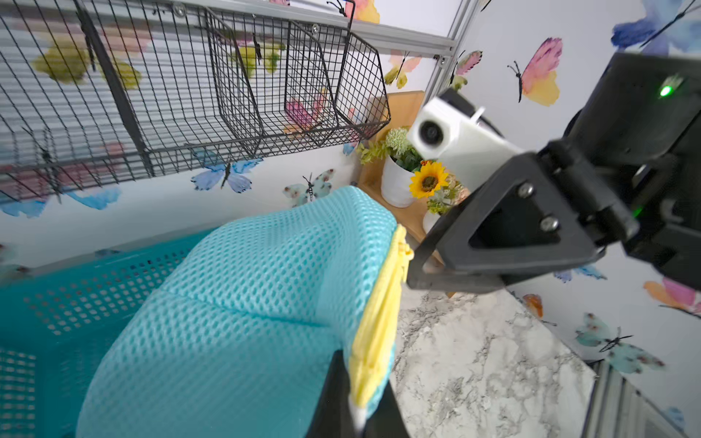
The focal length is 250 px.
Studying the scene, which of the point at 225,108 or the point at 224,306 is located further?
the point at 225,108

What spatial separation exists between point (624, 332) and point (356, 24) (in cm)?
83.7

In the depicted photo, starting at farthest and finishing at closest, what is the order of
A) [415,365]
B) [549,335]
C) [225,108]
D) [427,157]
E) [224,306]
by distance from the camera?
[549,335]
[415,365]
[225,108]
[427,157]
[224,306]

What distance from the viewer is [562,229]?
0.404 feet

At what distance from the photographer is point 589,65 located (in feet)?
1.550

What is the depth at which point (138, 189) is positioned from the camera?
1.295 ft

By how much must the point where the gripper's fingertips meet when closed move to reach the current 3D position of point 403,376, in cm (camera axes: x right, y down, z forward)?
(9.2, 21.4, 36.1)

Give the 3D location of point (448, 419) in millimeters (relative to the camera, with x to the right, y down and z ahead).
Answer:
(166, 320, 428)

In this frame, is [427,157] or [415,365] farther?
[415,365]

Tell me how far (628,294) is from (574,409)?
0.846 feet

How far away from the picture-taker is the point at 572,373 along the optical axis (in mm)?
548

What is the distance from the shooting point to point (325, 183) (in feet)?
2.179

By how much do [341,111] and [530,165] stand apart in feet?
1.511

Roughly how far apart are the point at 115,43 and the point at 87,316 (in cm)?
35.9

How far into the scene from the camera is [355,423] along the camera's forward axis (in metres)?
0.060

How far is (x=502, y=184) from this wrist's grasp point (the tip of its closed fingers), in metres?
0.110

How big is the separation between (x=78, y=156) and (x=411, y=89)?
2.208ft

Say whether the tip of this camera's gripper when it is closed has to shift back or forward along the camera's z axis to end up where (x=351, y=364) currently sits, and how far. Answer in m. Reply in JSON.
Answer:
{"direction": "back", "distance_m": 0.027}

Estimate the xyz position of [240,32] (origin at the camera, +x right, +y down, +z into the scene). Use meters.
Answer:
(-0.160, -0.253, 0.346)

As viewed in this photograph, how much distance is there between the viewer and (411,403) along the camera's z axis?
0.429m

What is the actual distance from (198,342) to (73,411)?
0.420 metres

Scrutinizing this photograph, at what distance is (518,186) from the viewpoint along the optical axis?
132 millimetres

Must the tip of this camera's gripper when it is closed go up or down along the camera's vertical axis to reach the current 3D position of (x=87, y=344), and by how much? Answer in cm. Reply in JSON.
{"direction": "down", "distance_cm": 11.7}

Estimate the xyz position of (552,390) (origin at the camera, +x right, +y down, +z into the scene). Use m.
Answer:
(0.415, 0.326, 0.510)

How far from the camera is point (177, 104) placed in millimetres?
352

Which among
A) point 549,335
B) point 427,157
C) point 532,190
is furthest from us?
point 549,335
